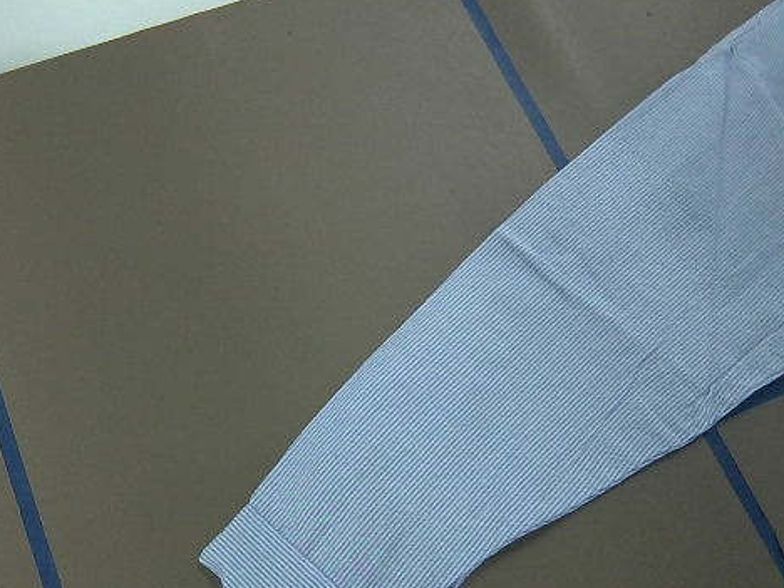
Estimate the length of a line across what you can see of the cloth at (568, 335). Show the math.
Real size ≈ 17.6 cm
Endpoints: (491, 235), (661, 455)
Size in pixels = √((661 − 491)² + (455 − 235)²) = 278 px
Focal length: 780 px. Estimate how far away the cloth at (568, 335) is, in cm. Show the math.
Distance from the camera = focal length × real size ÷ size in pixels = 780 × 17.6 ÷ 278 = 49.4 cm
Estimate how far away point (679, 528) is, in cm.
46.5
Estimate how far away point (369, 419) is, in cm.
47.7
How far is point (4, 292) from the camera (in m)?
0.495
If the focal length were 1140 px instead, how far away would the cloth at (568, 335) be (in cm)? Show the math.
Distance from the camera = focal length × real size ÷ size in pixels = 1140 × 17.6 ÷ 278 = 72.2 cm
